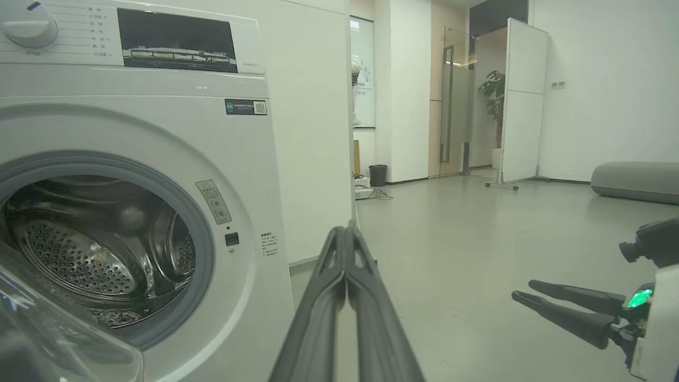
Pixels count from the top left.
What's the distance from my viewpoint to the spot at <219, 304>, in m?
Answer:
0.490 m
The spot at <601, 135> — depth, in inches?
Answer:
103.8 in
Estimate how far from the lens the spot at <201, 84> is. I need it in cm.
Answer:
40.7 cm
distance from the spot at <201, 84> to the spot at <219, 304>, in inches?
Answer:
15.2 in
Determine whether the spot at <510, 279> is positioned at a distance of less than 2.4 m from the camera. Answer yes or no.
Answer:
yes
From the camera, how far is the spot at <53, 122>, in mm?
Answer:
321 mm
